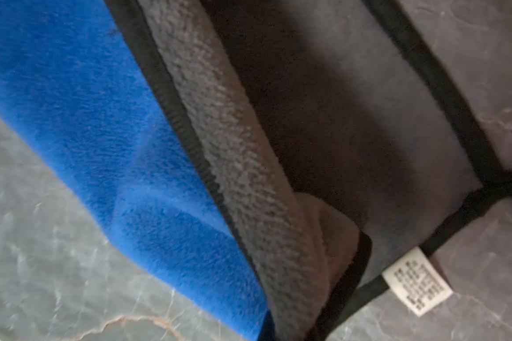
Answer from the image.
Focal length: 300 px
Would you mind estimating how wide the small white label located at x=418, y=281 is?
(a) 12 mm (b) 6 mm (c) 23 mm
c
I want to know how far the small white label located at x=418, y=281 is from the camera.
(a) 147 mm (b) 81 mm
a
